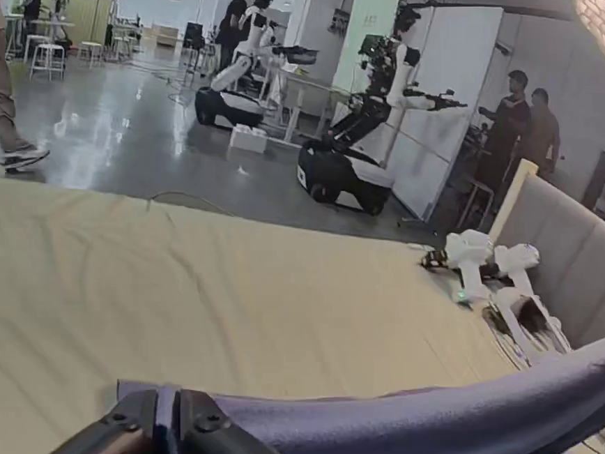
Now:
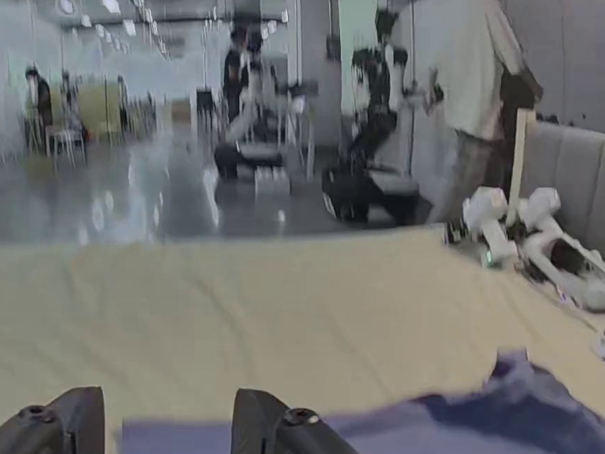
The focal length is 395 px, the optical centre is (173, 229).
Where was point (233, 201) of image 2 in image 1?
[206, 148]
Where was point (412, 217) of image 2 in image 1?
[380, 210]
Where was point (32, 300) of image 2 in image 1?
[5, 257]
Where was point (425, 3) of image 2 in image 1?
[449, 11]
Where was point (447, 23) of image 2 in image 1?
[466, 38]
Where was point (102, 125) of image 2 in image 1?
[85, 39]
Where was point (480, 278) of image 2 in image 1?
[451, 317]
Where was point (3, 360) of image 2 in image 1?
out of view
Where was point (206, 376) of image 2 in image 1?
[192, 386]
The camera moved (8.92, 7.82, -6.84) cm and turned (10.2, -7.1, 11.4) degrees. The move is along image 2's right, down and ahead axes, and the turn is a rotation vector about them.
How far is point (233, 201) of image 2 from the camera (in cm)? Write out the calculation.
Same point in image 1: (206, 148)
Lens distortion: small
Corrected for the turn = (206, 148) rotated by (-10.2, 7.1, -11.4) degrees = (245, 209)
Disparity in x = 245 - 233 = 12 px
Pixels from centre = 245 - 173 = 72 px
Depth = (focal length · move right - pixels from centre · move ahead) / disparity = (395 · 8.92 - 72 · (-6.84)) / 12 = (3523.4 - (-492.48)) / 12 = 4015.88 / 12 = 334.7 cm
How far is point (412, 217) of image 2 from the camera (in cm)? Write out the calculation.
Same point in image 1: (380, 210)
Lens distortion: too large to triangulate
Depth by eye ≈ 254.6 cm
